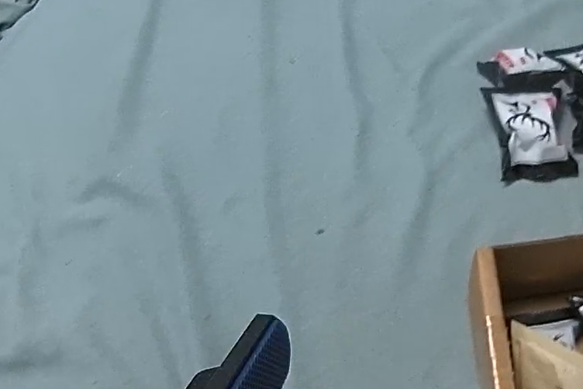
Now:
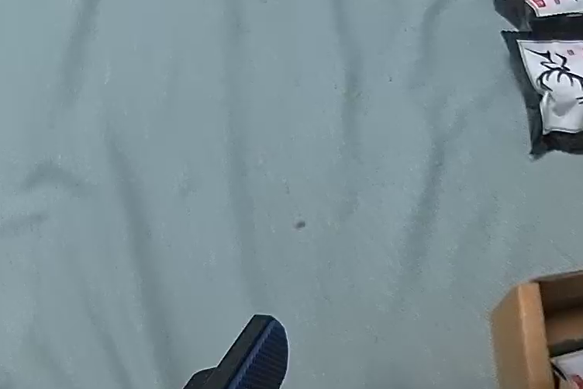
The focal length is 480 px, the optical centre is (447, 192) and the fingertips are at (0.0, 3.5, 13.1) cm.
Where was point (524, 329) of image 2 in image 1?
[483, 283]
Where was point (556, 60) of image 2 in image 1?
[521, 108]
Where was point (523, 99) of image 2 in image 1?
[497, 139]
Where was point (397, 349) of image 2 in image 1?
[396, 325]
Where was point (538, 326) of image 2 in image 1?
[494, 286]
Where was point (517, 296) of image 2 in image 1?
[477, 260]
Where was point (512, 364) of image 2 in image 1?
[479, 324]
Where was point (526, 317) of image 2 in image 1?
[484, 278]
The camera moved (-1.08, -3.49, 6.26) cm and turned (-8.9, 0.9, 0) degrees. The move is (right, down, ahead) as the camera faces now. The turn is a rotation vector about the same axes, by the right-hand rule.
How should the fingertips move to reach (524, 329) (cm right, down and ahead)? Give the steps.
Same point in image 1: (483, 283)
Lens distortion: small
Corrected for the turn = (483, 283) rotated by (8.9, -0.9, 0) degrees = (475, 207)
Parallax in y = 207 - 329 = -122 px
Pixels from centre = 207 - 192 = 15 px
Depth = (focal length · move down - pixels from centre · move ahead) / parallax = (480 · (-3.49) - 15 · 6.26) / (-122) = (-1675.2 - 93.9) / (-122) = -1769.1 / (-122) = 14.5 cm
Right of the camera ≈ 2.4 cm
Down from the camera ≈ 4.3 cm
From the fingertips = (right, down, depth) - fingertips = (2.4, 4.3, 14.5) - (0.0, 3.5, 13.1) = (2.4, 0.8, 1.4) cm
Between the fingers? maybe
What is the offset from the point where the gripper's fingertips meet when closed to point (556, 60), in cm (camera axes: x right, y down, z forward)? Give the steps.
Same point in image 1: (521, 108)
Lens distortion: small
Corrected for the turn = (521, 108) rotated by (8.9, -0.9, 0) degrees = (516, 29)
Parallax in x = 516 - 556 = -40 px
Pixels from centre = 516 - 447 = 69 px
Depth = (focal length · move right - pixels from centre · move ahead) / parallax = (480 · (-1.08) - 69 · 6.26) / (-40) = (-518.4 - 431.94) / (-40) = -950.34 / (-40) = 23.8 cm
Right of the camera ≈ 5.7 cm
Down from the camera ≈ -6.9 cm
From the fingertips = (right, down, depth) - fingertips = (5.7, -6.9, 23.8) - (0.0, 3.5, 13.1) = (5.7, -10.4, 10.7) cm
Between the fingers? no
